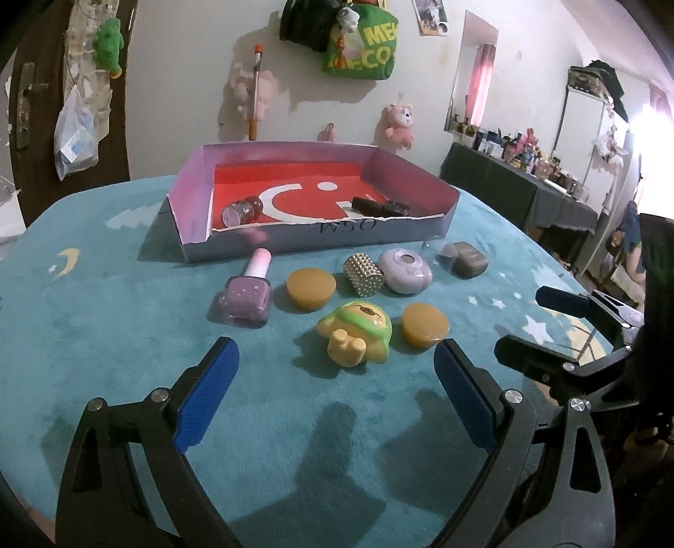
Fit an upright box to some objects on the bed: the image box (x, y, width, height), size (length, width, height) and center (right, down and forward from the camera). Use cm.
yellow green toy figurine: [316, 300, 76, 67]; [4.0, 3.8, 3.4]; [1.1, 4.3, 15.9] cm
purple nail polish bottle: [220, 248, 52, 80]; [6.9, 3.4, 1.9]; [-6.5, 0.9, 19.6] cm
round tan cap: [286, 268, 50, 43]; [3.6, 3.2, 1.6]; [-2.0, 1.4, 20.2] cm

